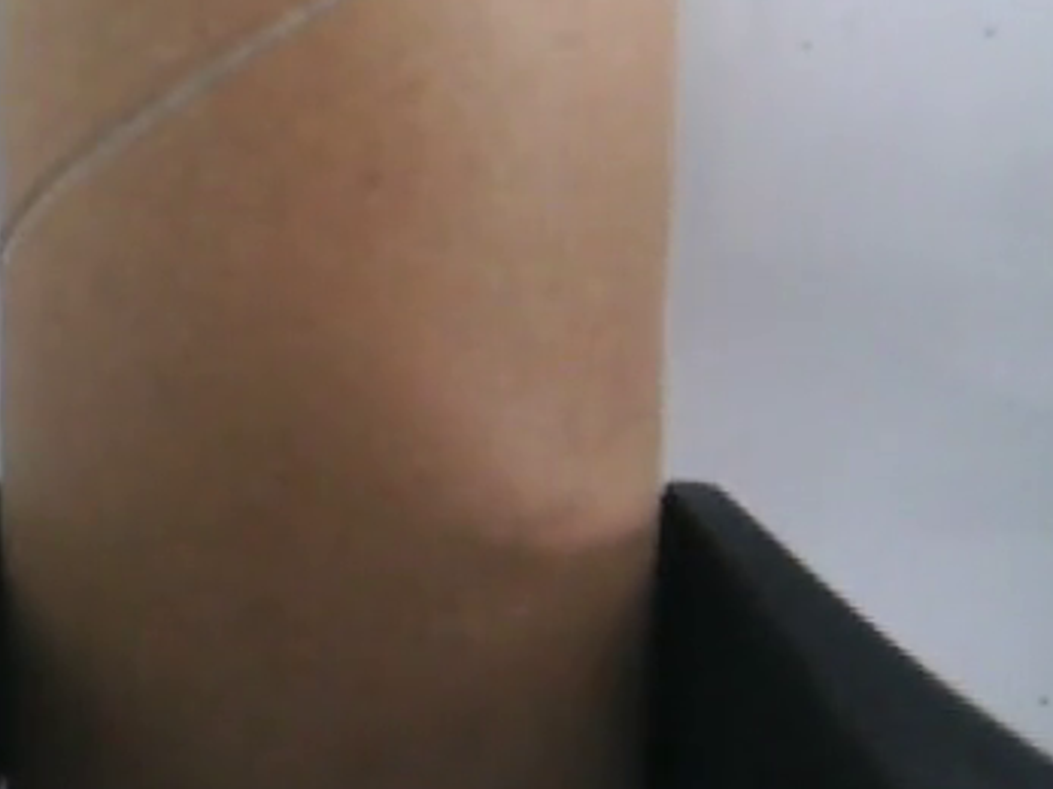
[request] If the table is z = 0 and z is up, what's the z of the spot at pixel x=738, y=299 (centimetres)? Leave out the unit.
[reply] 0
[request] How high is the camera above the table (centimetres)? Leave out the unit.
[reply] 14
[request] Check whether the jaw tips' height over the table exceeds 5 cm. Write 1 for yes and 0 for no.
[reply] 0
